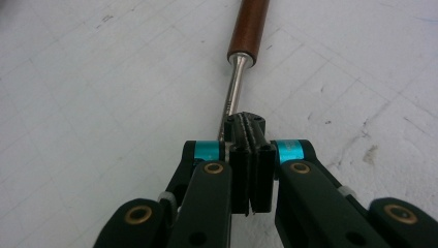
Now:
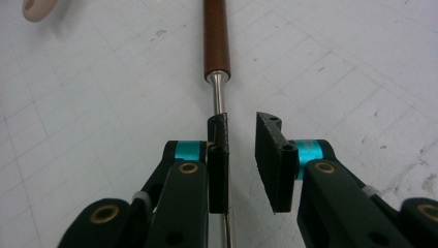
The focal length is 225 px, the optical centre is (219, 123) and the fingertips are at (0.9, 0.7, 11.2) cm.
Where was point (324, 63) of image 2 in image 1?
[273, 41]
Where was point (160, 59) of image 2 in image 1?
[106, 46]
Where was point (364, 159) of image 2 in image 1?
[309, 136]
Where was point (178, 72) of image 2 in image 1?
[124, 59]
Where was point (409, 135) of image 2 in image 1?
[353, 109]
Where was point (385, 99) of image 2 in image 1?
[332, 74]
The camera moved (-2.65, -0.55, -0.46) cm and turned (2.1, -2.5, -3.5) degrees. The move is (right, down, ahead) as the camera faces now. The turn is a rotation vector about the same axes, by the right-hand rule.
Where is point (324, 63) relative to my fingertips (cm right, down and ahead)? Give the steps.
In image 1: (273, 41)
Lens distortion: small
Without the rotation = (273, 41) rotated by (-2.1, 2.5, 3.5) degrees = (287, 53)
Shift in x = 287 − 324 = -37 px
Pixels from centre = 287 − 219 = 68 px
Depth = (focal length × move right − pixels from centre × move ahead) / shift = (225 × (-2.65) − 68 × (-0.46)) / (-37) = (-596.25 − (-31.28)) / (-37) = -564.97 / (-37) = 15.3 cm
Right of the camera = (x − centre x) × depth / focal length = (324 − 219) × 15.3 / 225 = 7.1 cm
Down from the camera = (y − centre y) × depth / focal length = (63 − 123) × 15.3 / 225 = -4.1 cm
Offset = (right, down, depth) − fingertips = (7.1, -4.1, 15.3) − (0.9, 0.7, 11.2) = (6.2, -4.8, 4.1) cm
If I closed now, would that point be between the fingertips? no
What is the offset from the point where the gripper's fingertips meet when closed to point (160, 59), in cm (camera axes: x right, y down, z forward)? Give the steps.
In image 1: (106, 46)
Lens distortion: small
Without the rotation = (106, 46) rotated by (-2.1, 2.5, 3.5) degrees = (124, 50)
Shift in x = 124 − 160 = -36 px
Pixels from centre = 124 − 219 = -95 px
Depth = (focal length × move right − pixels from centre × move ahead) / shift = (225 × (-2.65) − (-95) × (-0.46)) / (-36) = (-596.25 − 43.7) / (-36) = -639.95 / (-36) = 17.8 cm
Right of the camera = (x − centre x) × depth / focal length = (160 − 219) × 17.8 / 225 = -4.7 cm
Down from the camera = (y − centre y) × depth / focal length = (59 − 123) × 17.8 / 225 = -5.1 cm
Offset = (right, down, depth) − fingertips = (-4.7, -5.1, 17.8) − (0.9, 0.7, 11.2) = (-5.6, -5.8, 6.6) cm
If I closed now, would that point be between the fingertips? no
